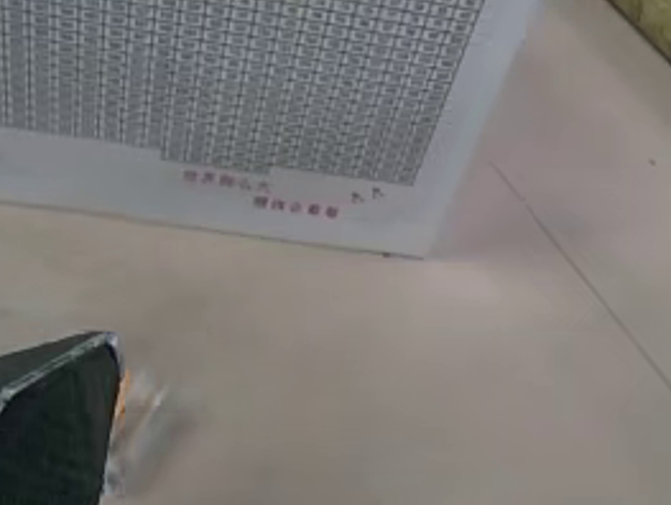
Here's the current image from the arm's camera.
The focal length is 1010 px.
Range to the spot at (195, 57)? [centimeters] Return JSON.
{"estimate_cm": 29.1}
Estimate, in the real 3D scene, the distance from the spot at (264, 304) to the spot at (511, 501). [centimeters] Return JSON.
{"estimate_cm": 9.9}
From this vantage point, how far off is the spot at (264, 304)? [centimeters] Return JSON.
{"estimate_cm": 32.5}
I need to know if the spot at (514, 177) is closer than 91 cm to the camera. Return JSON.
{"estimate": true}
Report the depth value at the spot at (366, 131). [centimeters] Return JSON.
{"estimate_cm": 30.8}
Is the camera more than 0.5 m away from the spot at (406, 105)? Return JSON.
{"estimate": false}
